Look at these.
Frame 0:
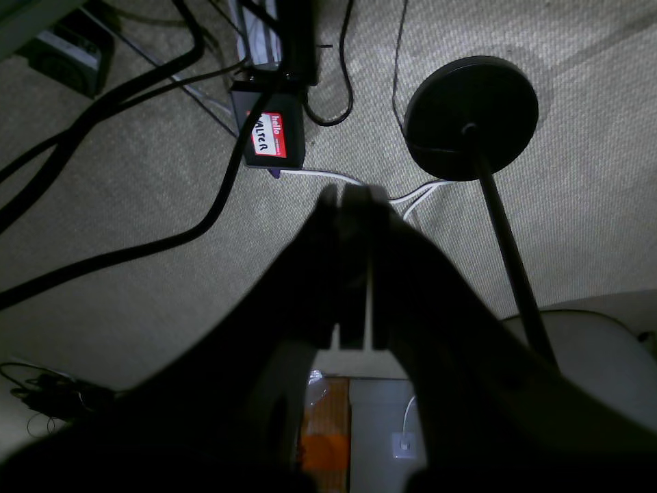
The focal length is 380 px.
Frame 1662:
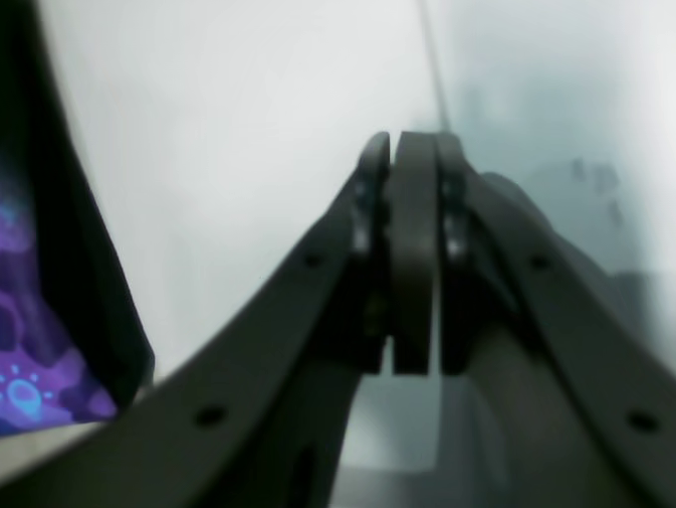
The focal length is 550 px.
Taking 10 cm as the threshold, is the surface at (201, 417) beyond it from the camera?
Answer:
no
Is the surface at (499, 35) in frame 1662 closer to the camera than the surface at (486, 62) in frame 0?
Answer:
yes
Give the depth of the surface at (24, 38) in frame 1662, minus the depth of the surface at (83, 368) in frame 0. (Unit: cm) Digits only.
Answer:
-132.1
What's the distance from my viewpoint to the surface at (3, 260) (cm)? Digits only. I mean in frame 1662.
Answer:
20.2
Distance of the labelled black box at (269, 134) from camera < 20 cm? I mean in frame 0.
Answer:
no
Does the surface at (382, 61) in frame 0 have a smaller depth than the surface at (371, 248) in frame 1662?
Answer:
no
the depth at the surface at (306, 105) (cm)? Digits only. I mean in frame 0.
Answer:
61.3
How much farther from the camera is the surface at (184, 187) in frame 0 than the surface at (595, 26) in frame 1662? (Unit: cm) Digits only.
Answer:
65.3
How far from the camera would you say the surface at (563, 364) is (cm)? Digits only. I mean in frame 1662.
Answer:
6.2
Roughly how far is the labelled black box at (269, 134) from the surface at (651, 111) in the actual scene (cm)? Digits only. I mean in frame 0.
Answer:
62.0
